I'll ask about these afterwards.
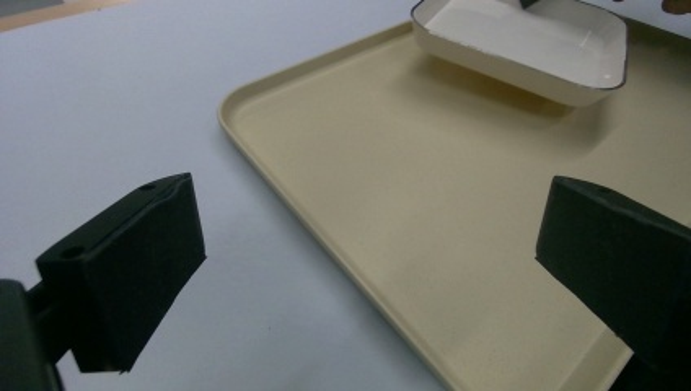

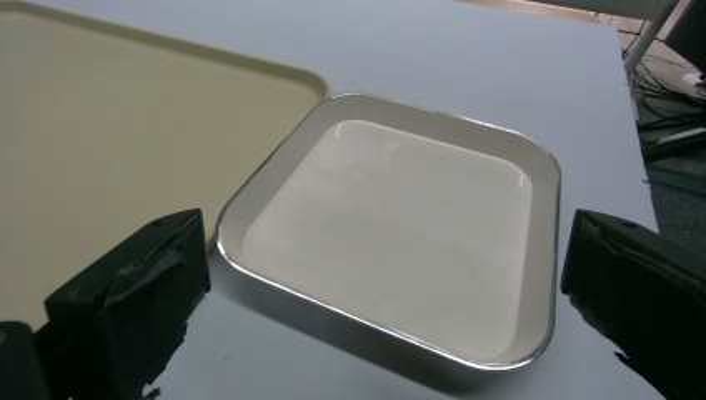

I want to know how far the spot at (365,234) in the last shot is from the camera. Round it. 0.19 metres.
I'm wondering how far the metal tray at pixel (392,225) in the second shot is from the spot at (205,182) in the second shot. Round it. 0.11 metres.
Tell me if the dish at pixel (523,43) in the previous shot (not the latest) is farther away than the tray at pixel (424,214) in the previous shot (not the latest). Yep.
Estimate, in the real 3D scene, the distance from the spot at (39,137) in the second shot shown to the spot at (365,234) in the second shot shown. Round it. 0.23 metres.
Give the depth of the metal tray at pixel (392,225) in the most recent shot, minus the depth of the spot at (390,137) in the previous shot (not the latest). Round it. -0.05 metres.
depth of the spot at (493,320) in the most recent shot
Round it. 0.16 metres.
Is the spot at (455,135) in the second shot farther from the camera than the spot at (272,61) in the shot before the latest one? Nope.
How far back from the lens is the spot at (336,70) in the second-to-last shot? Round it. 0.29 metres.
